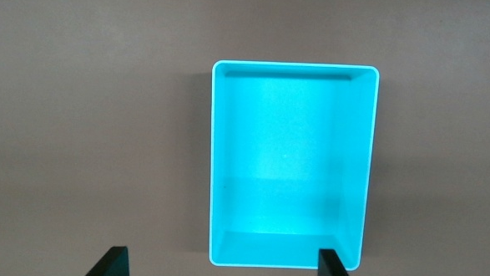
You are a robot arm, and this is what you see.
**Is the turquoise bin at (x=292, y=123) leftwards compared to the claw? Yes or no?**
no

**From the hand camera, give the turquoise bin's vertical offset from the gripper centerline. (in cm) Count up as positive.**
+3.8

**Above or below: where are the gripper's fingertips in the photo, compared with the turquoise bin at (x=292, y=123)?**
below

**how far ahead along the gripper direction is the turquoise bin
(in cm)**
40.9

